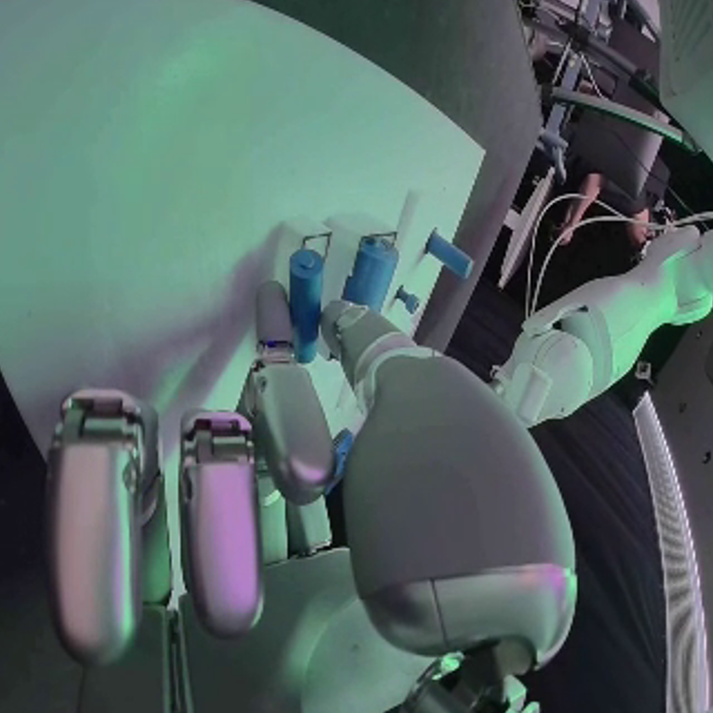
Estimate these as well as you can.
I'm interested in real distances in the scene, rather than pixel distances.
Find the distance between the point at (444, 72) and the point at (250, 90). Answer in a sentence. The distance separating the point at (444, 72) and the point at (250, 90) is roughly 15.0cm.
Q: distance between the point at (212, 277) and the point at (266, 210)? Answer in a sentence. The point at (212, 277) and the point at (266, 210) sit about 3.1cm from each other.
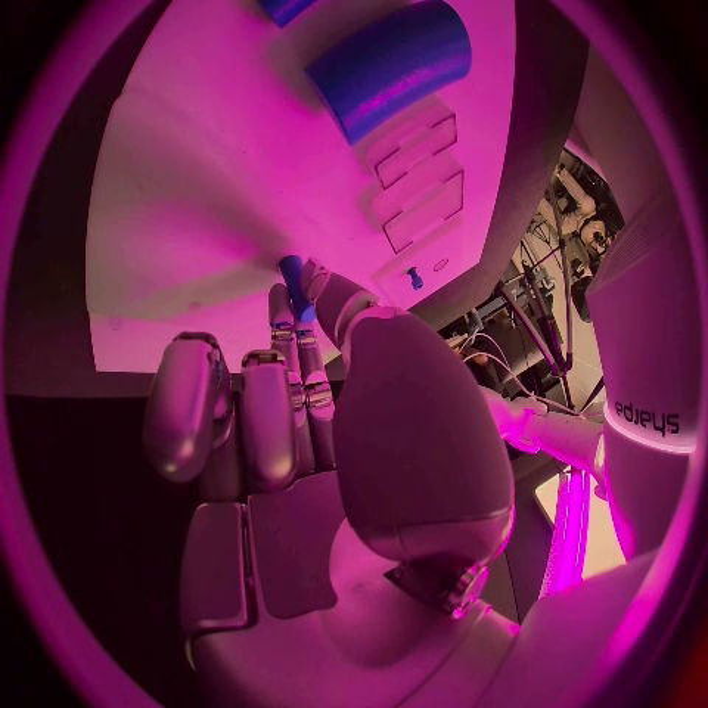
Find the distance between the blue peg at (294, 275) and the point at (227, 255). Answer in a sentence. The distance separating the blue peg at (294, 275) and the point at (227, 255) is roughly 4.8cm.
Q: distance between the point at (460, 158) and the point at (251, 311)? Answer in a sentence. The point at (460, 158) and the point at (251, 311) sit about 21.1cm from each other.
